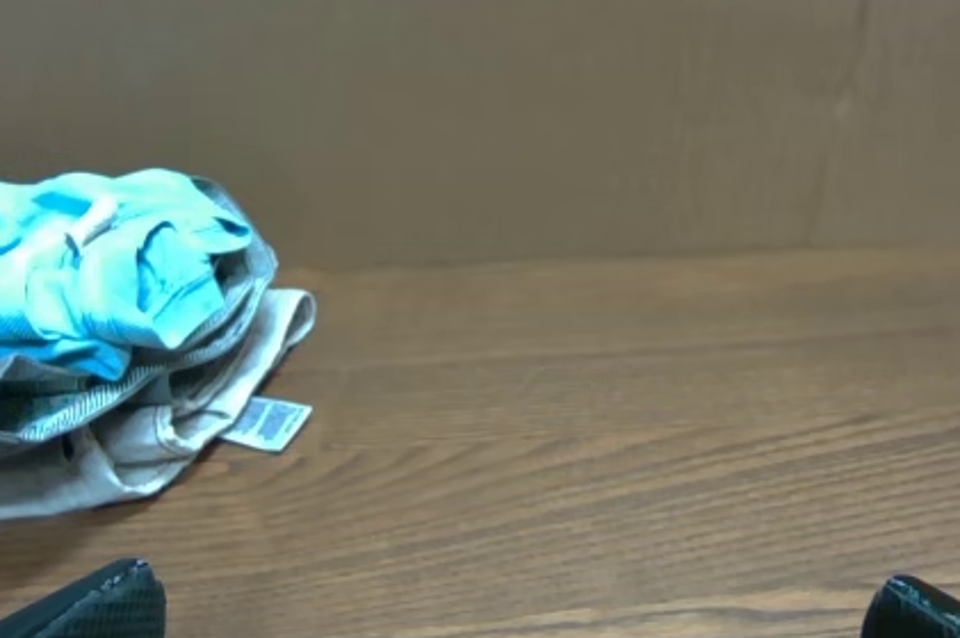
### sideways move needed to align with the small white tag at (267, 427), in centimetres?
Roughly 14.0 centimetres left.

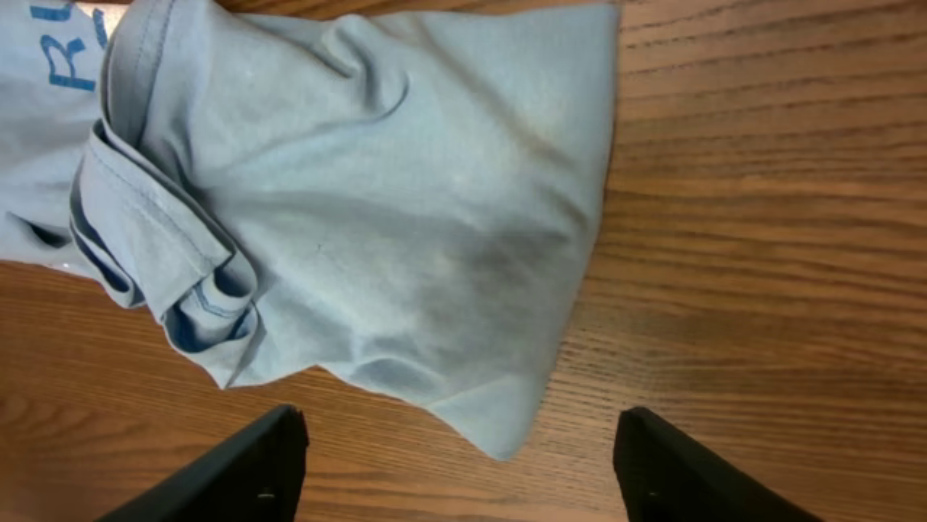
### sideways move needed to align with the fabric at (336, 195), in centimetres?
Roughly 5.5 centimetres left.

